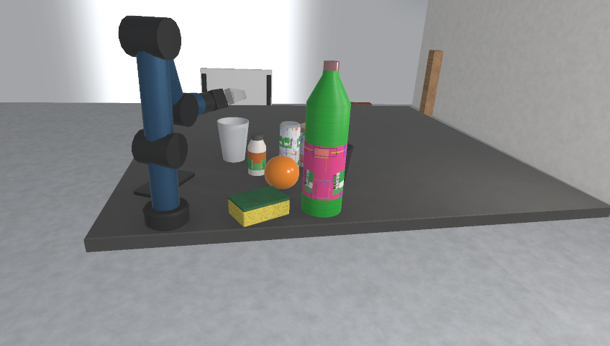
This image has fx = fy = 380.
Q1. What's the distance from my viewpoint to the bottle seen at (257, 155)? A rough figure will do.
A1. 1.0 meters

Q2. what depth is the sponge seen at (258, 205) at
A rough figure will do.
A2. 0.7 meters

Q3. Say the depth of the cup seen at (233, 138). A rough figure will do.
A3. 1.0 meters

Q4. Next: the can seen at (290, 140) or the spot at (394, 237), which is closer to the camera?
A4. the can seen at (290, 140)

